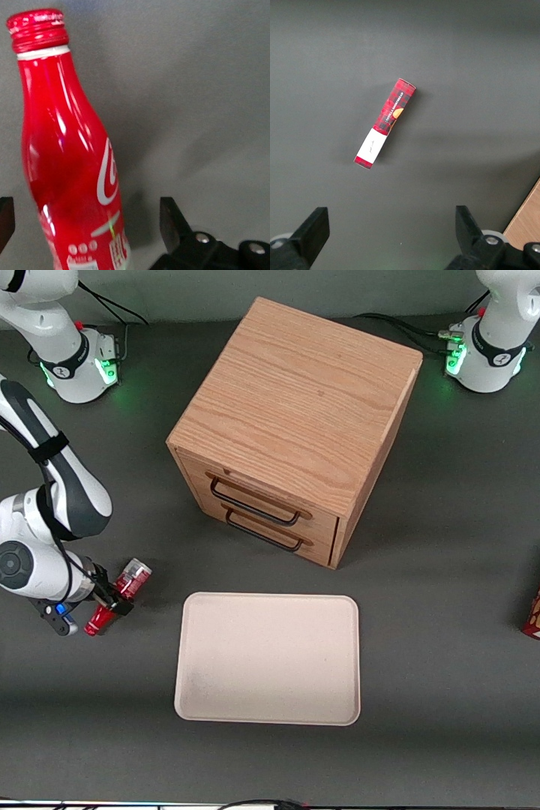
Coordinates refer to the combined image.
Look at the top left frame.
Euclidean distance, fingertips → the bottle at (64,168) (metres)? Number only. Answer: 0.038
